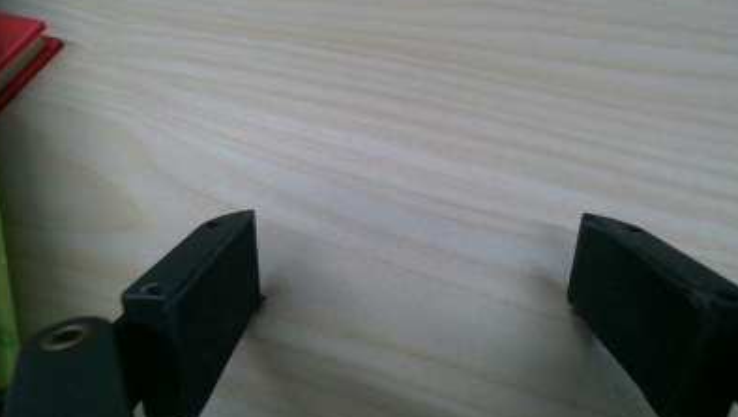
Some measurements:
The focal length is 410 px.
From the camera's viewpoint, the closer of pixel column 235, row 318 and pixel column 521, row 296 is pixel column 235, row 318.
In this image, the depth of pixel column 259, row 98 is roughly 14 centimetres.
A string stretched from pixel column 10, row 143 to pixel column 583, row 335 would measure 17 centimetres.
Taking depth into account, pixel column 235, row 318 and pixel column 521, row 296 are 7 centimetres apart.
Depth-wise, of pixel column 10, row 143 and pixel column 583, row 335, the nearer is pixel column 583, row 335.
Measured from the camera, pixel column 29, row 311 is 10 centimetres away.
